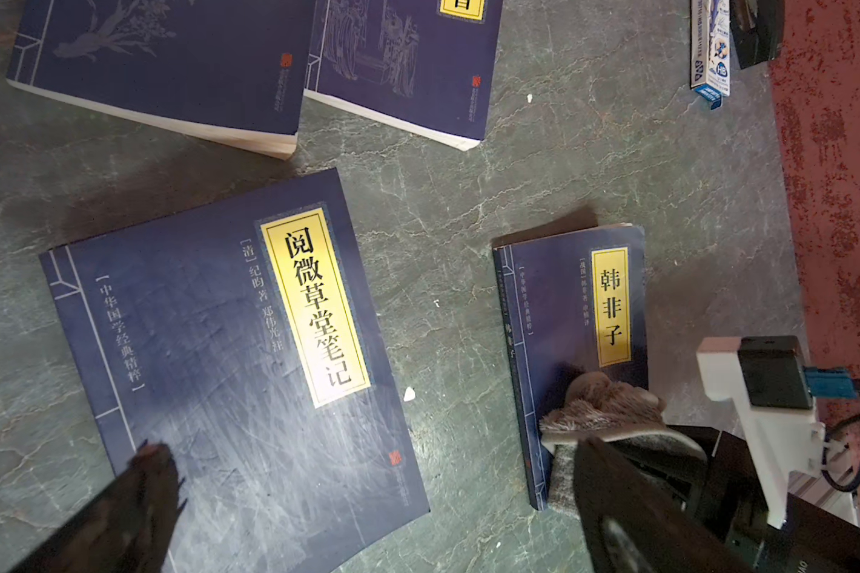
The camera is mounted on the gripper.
L/R offset to the book @ (553, 309):
right 0.137 meters
depth reading for the book @ (553, 309):
0.316 meters
